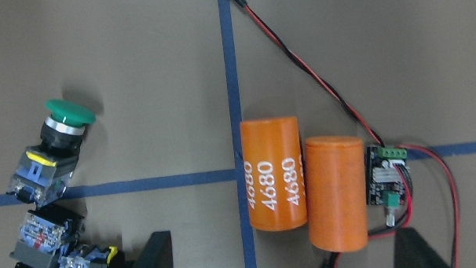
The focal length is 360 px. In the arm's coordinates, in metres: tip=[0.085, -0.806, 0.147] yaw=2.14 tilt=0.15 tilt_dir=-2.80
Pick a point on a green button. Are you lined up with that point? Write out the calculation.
Green button: pixel (69, 113)
Where the gripper would land: (265, 191)
Gap right in the picture ≈ -0.149 m
Gap up in the picture ≈ 0.061 m
Picture right, in the arm's axes = (cos(yaw), sin(yaw)) = (cos(2.14), sin(2.14)) = (-0.539, 0.842)
Picture up, in the arm's axes = (-sin(yaw), cos(yaw)) = (-0.842, -0.539)
Move = gap right × picture right + gap up × picture up = -0.149 × (-0.539, 0.842) + 0.061 × (-0.842, -0.539) = (0.029, -0.158) m
Goal = tip + move = (0.085, -0.806) + (0.029, -0.158) = (0.114, -0.964) m
Length of the move = √(0.029² + (-0.158)²) = 0.161 m
Lined up (within 0.02 m)? 0.161 ≥ 0.02, so no
